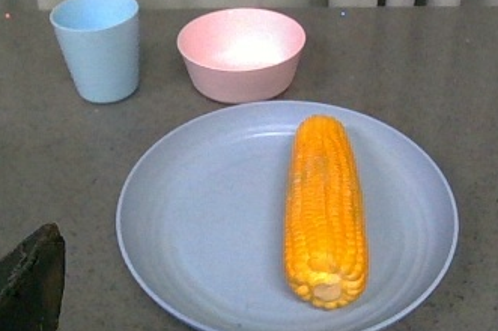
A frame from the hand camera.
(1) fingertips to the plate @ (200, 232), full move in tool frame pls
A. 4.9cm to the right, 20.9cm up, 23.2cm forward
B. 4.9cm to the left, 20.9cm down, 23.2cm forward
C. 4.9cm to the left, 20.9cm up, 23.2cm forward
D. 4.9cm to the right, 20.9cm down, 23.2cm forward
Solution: B
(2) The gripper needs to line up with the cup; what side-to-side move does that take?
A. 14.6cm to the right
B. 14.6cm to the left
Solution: B
